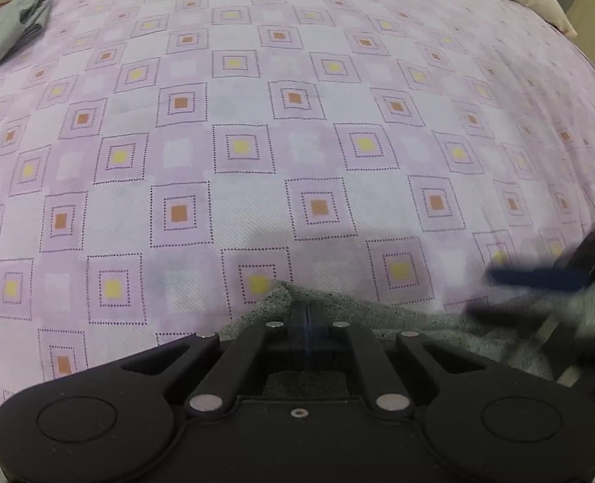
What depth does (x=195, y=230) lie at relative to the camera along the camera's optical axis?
144 mm

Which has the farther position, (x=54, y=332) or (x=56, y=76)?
(x=56, y=76)

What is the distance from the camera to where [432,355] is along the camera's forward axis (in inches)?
3.44

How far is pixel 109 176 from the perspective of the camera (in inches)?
5.68

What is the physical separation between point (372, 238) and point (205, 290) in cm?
8.2

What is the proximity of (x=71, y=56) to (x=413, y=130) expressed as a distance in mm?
265

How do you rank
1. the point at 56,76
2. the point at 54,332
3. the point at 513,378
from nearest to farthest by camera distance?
the point at 513,378 < the point at 54,332 < the point at 56,76

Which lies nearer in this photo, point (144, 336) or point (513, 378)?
point (513, 378)

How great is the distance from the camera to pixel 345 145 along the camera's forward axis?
17.2 centimetres

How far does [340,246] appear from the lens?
15.2cm

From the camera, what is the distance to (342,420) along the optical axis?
5.6 cm

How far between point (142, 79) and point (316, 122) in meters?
0.115

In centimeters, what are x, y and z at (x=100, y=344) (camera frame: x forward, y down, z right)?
(11.9, 4.6, -8.8)

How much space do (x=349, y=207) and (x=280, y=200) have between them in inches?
1.37

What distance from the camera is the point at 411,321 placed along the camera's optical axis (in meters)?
0.138

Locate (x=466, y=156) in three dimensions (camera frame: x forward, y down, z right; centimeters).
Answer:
(18.7, -5.7, 11.1)

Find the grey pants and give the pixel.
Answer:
[332,303]

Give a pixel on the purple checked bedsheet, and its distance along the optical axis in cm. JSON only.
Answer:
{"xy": [298, 129], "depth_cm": 17.1}

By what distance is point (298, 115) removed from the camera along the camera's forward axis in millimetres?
175
